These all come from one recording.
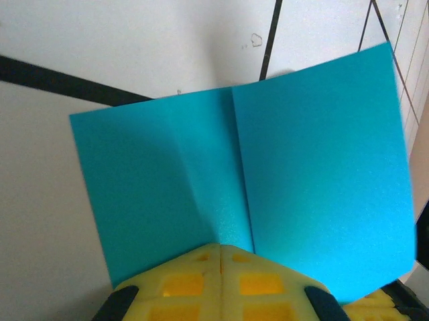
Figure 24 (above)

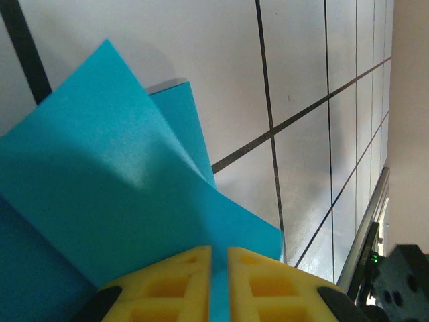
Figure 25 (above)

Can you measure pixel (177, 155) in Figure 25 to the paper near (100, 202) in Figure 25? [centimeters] Around 2.5 centimetres, point to point.
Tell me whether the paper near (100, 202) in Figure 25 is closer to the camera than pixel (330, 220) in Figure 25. Yes
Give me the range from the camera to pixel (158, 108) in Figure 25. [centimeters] Somewhere near 7.4 centimetres.
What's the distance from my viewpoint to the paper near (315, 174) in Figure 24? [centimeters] Estimated at 8.1 centimetres.
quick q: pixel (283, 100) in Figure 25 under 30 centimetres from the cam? Yes
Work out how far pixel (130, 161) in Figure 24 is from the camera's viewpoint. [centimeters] Around 6.1 centimetres.
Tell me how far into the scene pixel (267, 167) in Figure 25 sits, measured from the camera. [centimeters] Roughly 14.0 centimetres.
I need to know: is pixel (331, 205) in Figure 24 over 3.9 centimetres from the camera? Yes
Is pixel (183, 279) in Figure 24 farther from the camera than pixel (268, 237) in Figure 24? No
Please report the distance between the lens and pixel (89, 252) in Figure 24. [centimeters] It's roughly 6.0 centimetres from the lens.
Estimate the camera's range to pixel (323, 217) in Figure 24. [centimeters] About 8.6 centimetres.
